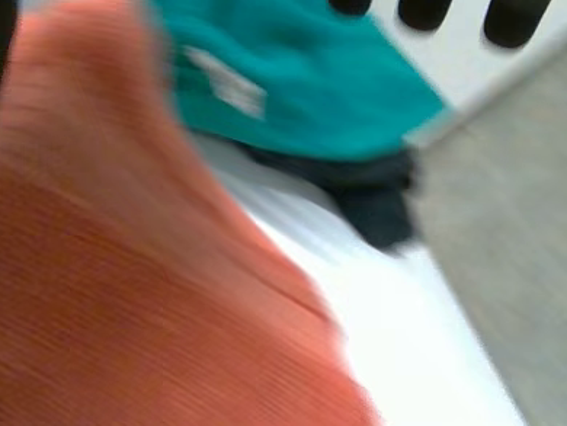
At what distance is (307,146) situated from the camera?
1.346 ft

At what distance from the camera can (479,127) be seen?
855 mm

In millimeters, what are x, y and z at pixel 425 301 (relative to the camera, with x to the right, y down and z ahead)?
(143, 90, 592)

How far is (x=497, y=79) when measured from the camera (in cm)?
84.5

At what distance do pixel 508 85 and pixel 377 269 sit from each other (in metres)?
0.481

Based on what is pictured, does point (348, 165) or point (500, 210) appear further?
point (500, 210)

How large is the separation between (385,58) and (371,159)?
0.129 meters

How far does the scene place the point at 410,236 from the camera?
0.571m

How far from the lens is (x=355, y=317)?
392 millimetres

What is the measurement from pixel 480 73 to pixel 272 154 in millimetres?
536

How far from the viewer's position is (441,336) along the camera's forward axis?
55.8 cm

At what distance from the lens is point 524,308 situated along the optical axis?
2.278 feet

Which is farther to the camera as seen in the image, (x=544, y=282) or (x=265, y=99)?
(x=544, y=282)

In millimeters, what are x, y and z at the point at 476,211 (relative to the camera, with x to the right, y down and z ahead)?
(261, -2, 795)

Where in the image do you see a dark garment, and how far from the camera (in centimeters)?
[372, 195], 49.3 centimeters

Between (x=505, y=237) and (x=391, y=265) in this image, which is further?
(x=505, y=237)

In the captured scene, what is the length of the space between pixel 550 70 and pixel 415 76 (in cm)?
35.2

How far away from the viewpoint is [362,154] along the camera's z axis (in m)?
0.449
